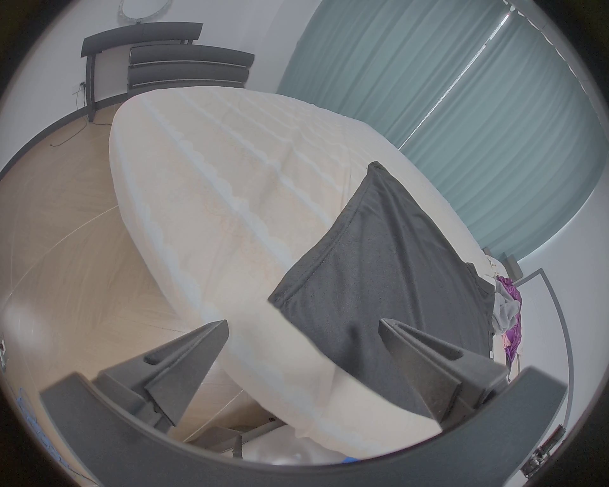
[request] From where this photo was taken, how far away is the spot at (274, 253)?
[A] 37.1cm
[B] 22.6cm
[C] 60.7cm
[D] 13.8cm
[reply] D
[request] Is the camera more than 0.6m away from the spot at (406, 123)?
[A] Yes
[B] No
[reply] A
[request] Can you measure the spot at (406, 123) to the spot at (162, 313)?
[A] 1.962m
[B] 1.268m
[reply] A
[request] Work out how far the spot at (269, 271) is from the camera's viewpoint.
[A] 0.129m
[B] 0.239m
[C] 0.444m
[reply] A
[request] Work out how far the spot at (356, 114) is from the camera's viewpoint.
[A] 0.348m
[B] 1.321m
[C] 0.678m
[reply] B
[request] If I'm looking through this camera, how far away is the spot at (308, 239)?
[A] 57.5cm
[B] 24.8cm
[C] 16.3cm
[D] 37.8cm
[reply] C
